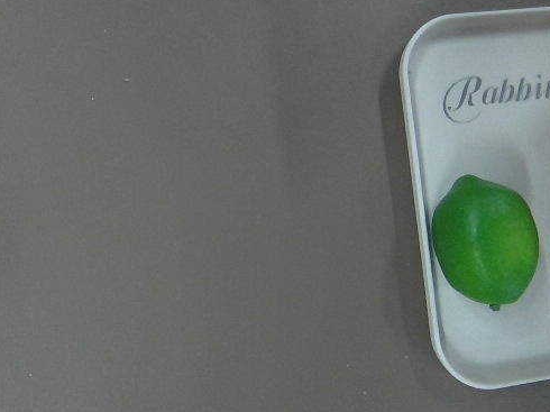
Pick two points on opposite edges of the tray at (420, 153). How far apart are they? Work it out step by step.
Real size ≈ 22.4 cm
Edges: (484, 11), (484, 388)
Apparent size = 388 − 11 = 377 px
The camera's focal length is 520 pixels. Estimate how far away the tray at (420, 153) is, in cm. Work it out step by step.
Depth = focal length × real size / apparent size = 520 × 22.4 / 377 = 30.9 cm
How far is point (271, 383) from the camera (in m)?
0.306
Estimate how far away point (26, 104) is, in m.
0.289
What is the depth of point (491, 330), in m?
0.318
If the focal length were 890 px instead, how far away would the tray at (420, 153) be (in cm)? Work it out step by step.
Depth = focal length × real size / apparent size = 890 × 22.4 / 377 = 52.9 cm
